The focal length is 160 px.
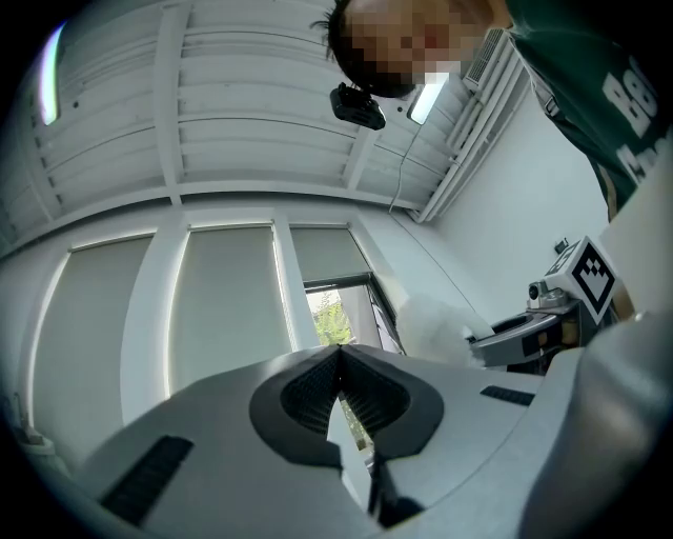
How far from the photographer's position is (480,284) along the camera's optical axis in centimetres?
167.0

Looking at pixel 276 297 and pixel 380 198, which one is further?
pixel 380 198

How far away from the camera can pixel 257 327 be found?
2.790 feet

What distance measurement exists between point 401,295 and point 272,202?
1349 mm

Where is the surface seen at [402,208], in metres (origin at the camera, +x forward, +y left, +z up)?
(2.195, -0.968, 0.912)

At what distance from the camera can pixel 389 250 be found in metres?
1.399

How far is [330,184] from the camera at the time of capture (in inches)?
57.02

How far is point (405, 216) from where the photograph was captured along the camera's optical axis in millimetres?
2073

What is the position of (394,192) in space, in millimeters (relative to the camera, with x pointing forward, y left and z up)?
(1925, -763, 1036)

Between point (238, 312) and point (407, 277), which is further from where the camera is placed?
point (407, 277)

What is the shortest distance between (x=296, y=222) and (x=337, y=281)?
2.285 feet

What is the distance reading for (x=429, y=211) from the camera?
2009mm

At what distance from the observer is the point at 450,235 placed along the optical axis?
6.783 ft

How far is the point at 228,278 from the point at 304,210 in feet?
2.874

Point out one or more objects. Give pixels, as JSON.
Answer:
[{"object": "duster", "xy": [435, 326]}]

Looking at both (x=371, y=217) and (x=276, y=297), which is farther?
(x=371, y=217)

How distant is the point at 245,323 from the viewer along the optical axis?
2.757 feet

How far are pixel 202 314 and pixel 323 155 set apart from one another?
1597mm
